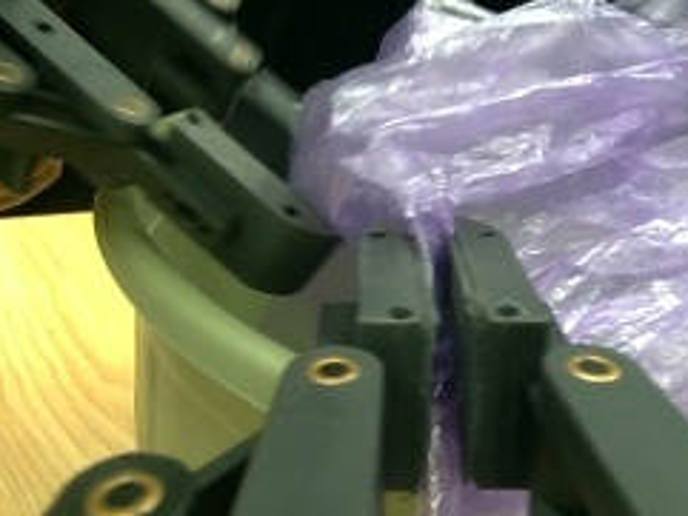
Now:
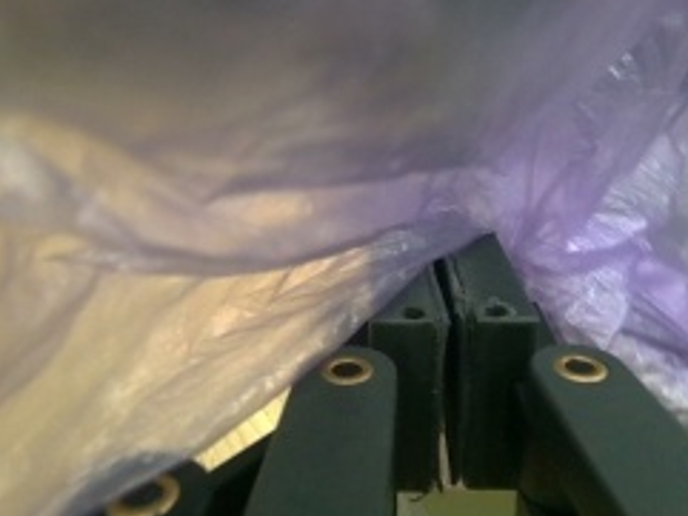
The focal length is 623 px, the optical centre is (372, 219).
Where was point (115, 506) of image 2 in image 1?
on the gripper
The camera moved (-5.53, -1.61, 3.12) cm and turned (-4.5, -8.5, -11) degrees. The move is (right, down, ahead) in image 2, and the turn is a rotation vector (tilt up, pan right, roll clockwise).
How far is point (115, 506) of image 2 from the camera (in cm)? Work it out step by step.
In image 1: it moves with the camera, so can't triangulate
Estimated depth ≈ 5.4 cm
